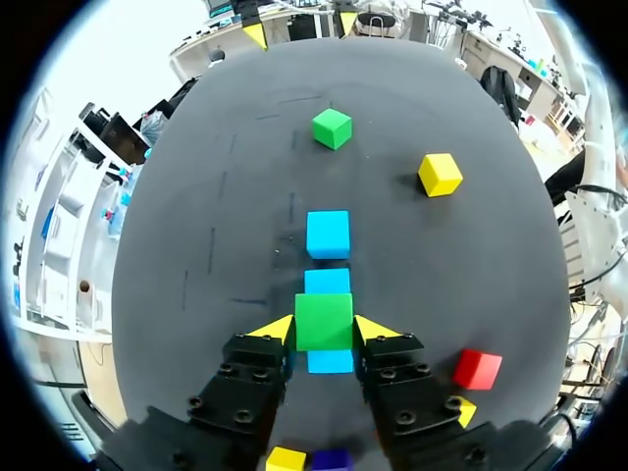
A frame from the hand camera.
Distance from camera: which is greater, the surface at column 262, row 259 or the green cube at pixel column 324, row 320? The surface at column 262, row 259.
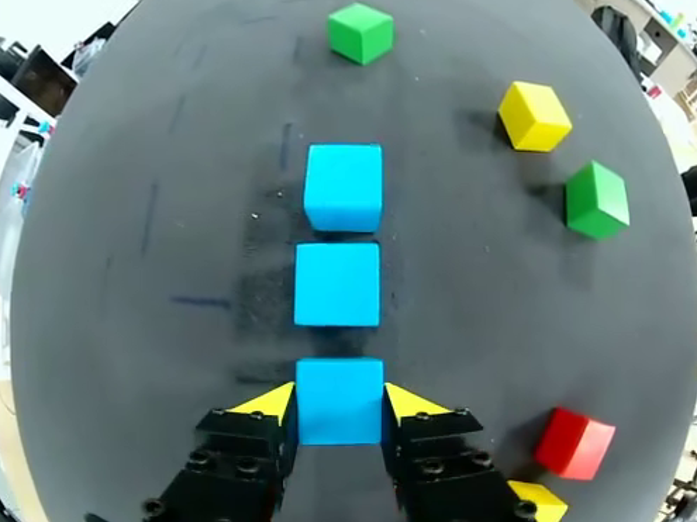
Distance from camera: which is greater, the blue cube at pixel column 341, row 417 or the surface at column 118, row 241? The surface at column 118, row 241.
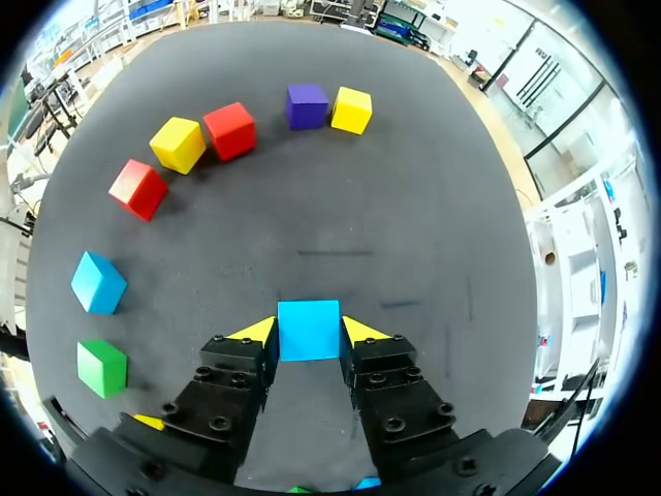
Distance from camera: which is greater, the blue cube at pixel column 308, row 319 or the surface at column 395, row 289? The surface at column 395, row 289.
